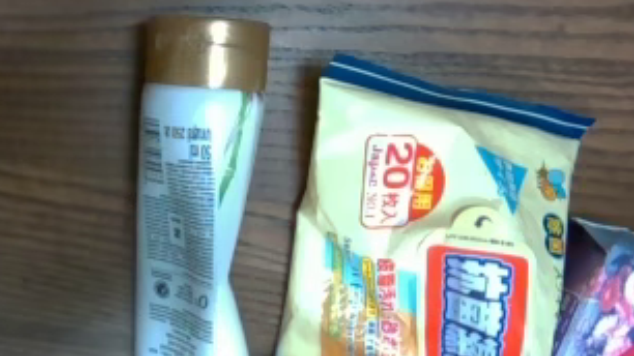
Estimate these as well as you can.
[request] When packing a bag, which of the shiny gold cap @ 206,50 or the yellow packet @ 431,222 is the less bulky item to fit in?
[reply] the shiny gold cap
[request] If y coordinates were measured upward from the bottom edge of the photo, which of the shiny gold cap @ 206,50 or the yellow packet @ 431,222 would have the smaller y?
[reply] the yellow packet
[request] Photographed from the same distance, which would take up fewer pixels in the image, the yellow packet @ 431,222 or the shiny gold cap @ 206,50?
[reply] the shiny gold cap
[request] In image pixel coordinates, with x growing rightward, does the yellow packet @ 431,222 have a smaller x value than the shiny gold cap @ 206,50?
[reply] no
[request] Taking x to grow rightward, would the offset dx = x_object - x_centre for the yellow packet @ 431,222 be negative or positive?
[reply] positive
